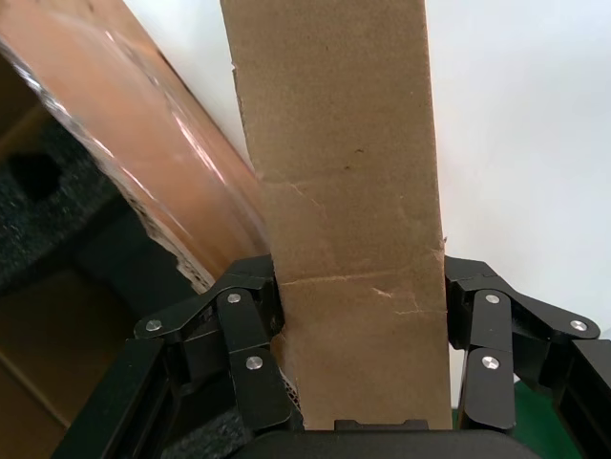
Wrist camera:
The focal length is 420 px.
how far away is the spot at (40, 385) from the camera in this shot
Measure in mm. It's about 432 mm away.
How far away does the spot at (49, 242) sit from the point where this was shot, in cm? 41 cm or so.
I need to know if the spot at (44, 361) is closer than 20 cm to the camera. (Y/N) N
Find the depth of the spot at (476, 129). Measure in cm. 38 cm, roughly.
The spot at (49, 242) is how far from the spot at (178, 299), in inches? Approximately 6 in.
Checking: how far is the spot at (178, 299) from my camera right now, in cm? 50 cm, roughly.
